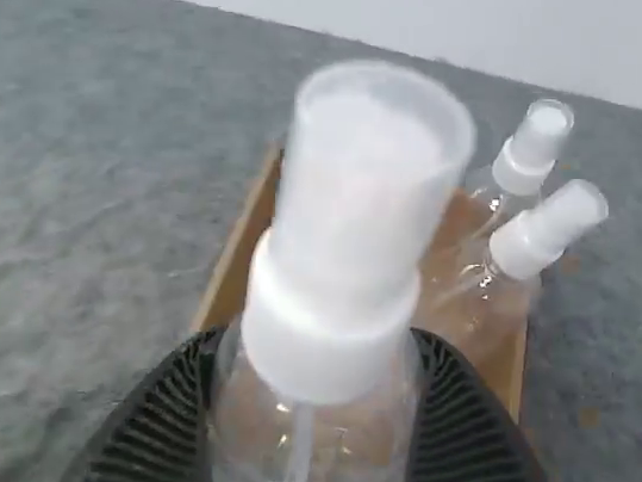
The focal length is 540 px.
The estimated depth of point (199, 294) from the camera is 321 millimetres.
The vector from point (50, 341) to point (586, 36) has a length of 476 millimetres.
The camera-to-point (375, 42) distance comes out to 523 millimetres.
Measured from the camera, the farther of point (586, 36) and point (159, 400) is point (586, 36).
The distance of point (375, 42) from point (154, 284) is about 334 millimetres.
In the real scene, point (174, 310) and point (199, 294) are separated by 17 millimetres, point to point.
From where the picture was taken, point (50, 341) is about 303 millimetres away.
